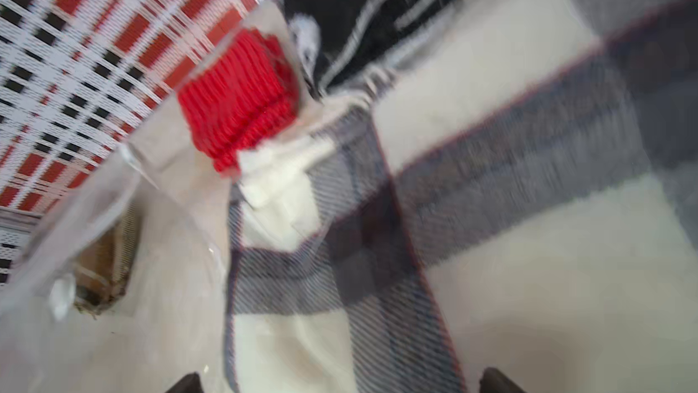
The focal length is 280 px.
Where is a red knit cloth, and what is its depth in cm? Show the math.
Pixel: (239, 100)
Edge pixels: (192, 139), (285, 59)
Size in pixels = sqrt((285 - 192)**2 + (139 - 59)**2) = 123 px
True size ~ 12.8 cm
Distance from the camera = focal length * true size / size in pixels = 280 * 12.8 / 123 = 29.1 cm
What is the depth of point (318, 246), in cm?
18.3
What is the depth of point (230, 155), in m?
0.294
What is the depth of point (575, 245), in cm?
12.4
